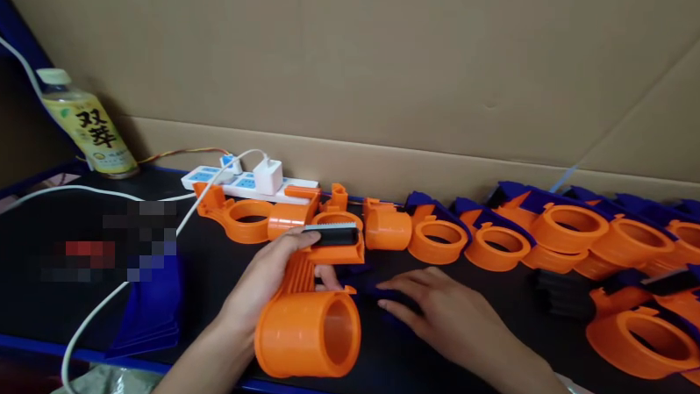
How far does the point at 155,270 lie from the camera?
333 millimetres

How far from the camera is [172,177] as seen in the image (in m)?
0.520

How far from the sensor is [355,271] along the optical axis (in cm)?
36.6

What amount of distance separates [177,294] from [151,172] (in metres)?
0.371

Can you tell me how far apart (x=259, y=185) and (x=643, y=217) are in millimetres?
562

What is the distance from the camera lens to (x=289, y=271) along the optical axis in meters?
0.233

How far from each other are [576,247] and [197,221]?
1.784 ft

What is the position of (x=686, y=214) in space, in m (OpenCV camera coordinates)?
(0.487, 0.035, 0.416)

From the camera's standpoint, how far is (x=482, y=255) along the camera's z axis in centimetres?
39.1

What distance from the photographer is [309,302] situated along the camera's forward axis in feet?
0.635

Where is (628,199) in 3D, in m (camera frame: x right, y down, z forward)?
(0.416, 0.007, 0.430)

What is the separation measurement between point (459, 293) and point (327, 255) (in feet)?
0.442

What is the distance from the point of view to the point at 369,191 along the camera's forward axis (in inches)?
20.44

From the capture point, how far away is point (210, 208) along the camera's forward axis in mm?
442

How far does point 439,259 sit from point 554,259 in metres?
0.165

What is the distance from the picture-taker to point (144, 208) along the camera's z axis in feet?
1.518

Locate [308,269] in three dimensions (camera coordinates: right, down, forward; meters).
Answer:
(-0.040, 0.093, 0.261)
